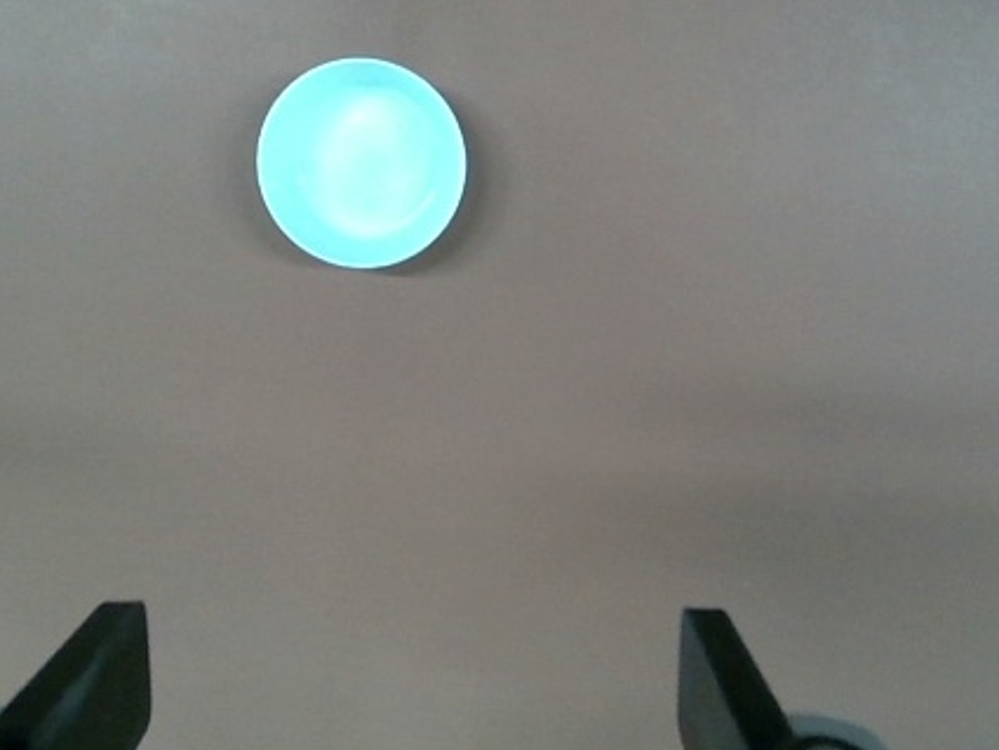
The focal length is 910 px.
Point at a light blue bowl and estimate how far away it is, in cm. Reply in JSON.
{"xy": [360, 142], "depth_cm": 55.6}
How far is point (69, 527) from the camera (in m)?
0.603
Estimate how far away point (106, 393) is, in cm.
58.9
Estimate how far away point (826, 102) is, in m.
0.561
